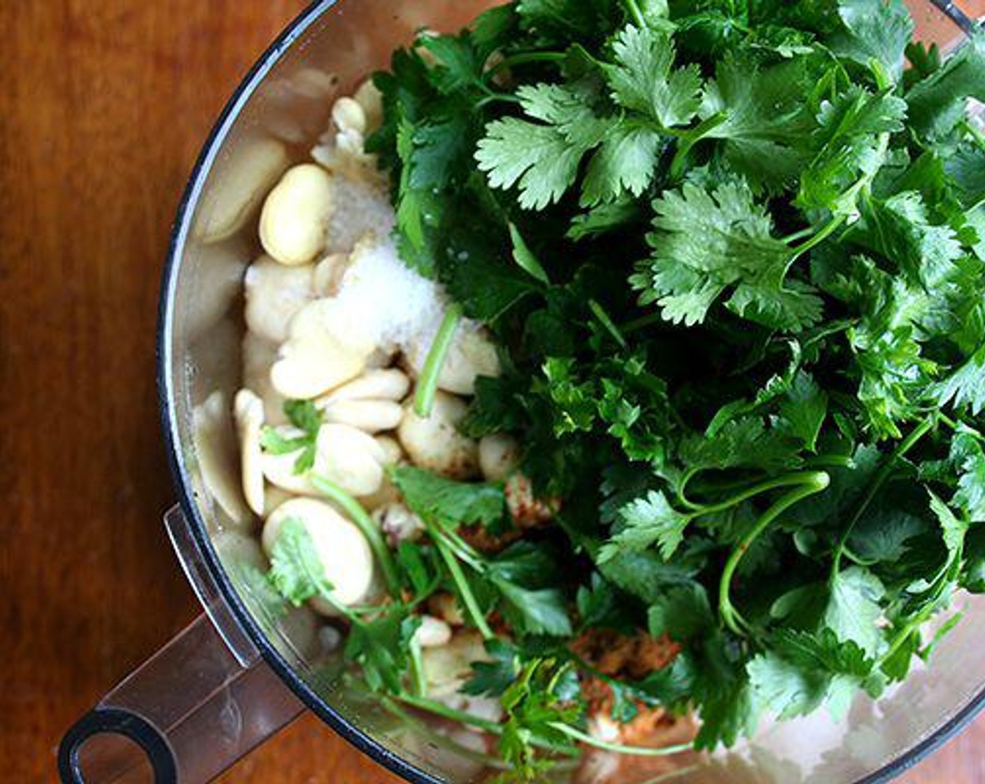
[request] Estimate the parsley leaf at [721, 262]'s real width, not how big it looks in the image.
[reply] 4 centimetres.
